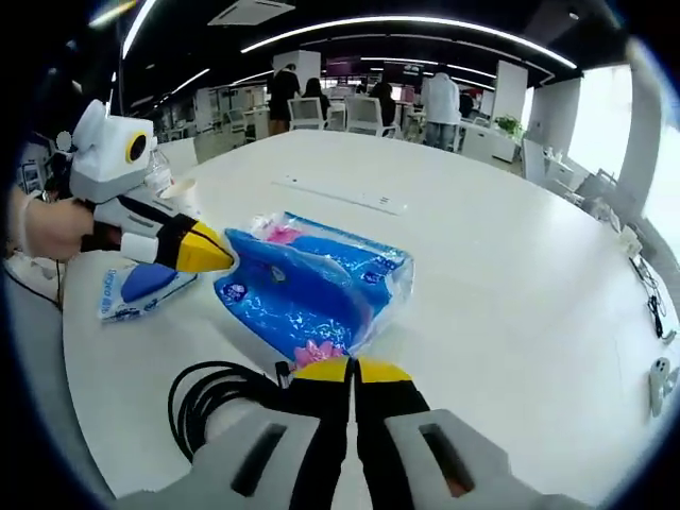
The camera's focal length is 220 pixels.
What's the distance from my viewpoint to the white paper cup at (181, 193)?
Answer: Somewhere near 250 millimeters.
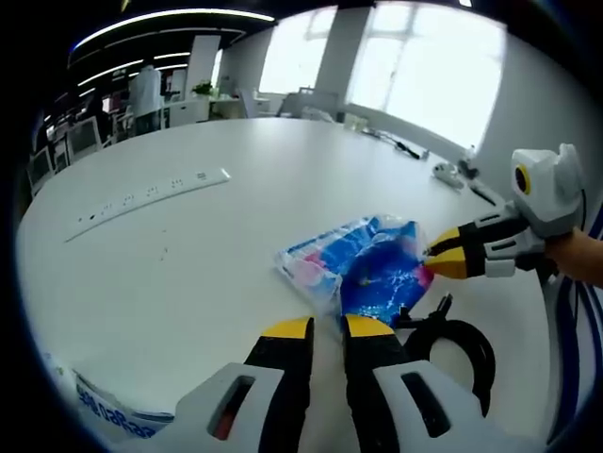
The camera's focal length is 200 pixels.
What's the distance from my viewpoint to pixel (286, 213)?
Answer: Somewhere near 233 millimeters.
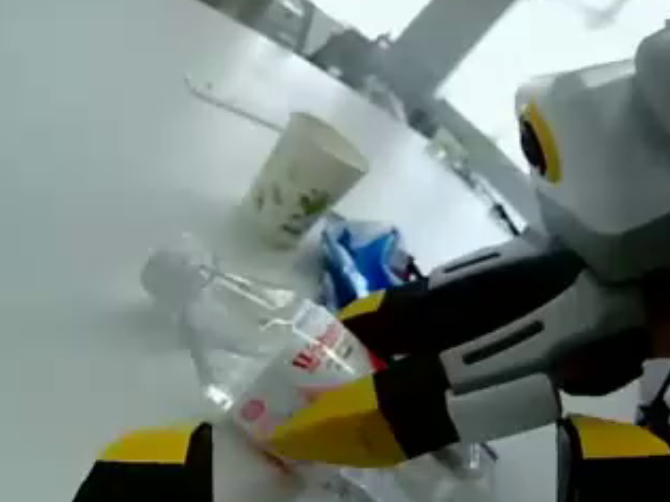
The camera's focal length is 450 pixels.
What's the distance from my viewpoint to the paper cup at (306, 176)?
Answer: Somewhere near 286 millimeters.
